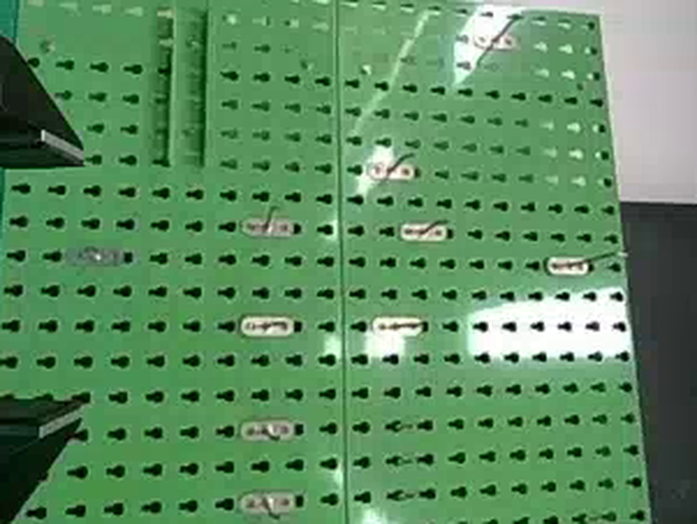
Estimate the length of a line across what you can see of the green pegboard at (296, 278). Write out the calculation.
Physical size ~ 108.9 cm
Opposite edges: (1, 278), (624, 278)
Apparent size = 624 - 1 = 623 px
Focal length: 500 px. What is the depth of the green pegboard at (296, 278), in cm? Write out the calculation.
Distance = focal length * physical size / apparent size = 500 * 108.9 / 623 = 87.4 cm
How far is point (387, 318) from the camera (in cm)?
85.6
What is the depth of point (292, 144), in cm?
87.9
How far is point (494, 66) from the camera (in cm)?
95.7
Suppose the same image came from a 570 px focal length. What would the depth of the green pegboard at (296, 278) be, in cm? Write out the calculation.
Distance = focal length * physical size / apparent size = 570 * 108.9 / 623 = 99.6 cm
